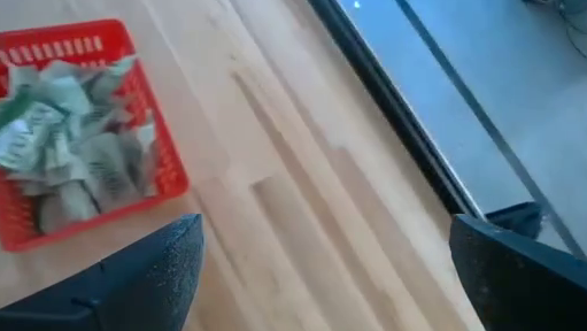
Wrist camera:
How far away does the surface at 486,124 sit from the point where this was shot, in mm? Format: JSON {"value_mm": 1702}
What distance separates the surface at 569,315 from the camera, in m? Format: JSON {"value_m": 0.066}
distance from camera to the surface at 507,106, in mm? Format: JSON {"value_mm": 1797}
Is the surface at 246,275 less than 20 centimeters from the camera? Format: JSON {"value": false}
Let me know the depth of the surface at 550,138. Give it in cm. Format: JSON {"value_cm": 181.9}
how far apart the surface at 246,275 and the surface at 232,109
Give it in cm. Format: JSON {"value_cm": 15.6}
